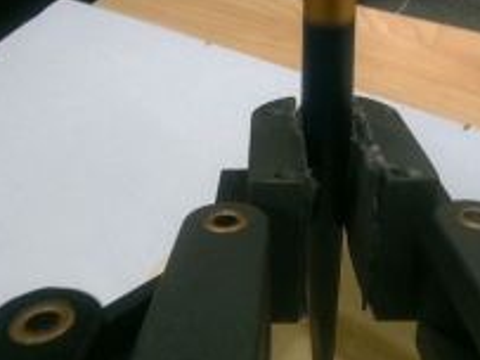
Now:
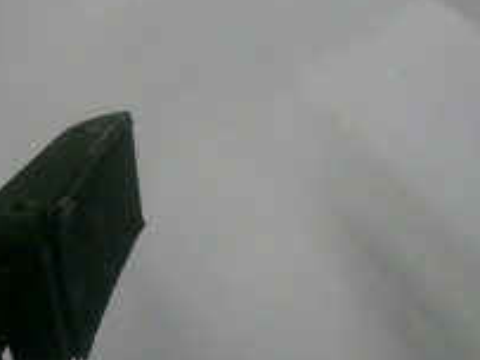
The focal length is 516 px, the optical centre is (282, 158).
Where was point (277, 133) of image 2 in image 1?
out of view
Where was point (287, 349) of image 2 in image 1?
out of view
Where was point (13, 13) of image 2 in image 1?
out of view
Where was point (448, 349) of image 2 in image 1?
out of view
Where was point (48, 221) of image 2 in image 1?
on the gripper
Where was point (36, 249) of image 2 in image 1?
on the gripper
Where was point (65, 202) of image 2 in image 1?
on the gripper
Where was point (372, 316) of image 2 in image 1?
out of view
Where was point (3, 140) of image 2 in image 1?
out of view
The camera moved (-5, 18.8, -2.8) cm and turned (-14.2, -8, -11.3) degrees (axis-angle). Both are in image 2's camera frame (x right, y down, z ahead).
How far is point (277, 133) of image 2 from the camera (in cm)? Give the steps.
Match in image 1: out of view, so can't triangulate
Depth ≈ 19.4 cm
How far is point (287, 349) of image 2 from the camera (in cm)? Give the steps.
Match in image 1: out of view, so can't triangulate
Depth ≈ 15.4 cm
